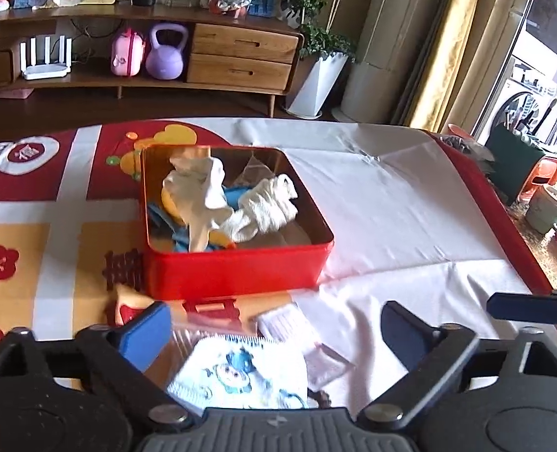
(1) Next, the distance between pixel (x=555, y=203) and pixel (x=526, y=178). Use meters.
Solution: That's roughly 0.082 meters.
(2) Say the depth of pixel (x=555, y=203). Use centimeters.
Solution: Approximately 58.5 centimeters.
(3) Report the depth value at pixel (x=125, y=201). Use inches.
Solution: Roughly 16.2 inches.
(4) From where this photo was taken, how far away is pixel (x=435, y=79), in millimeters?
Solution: Close to 1583 millimeters.
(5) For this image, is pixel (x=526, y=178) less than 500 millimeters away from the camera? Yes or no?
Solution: no
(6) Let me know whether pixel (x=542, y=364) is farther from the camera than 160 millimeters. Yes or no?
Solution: no
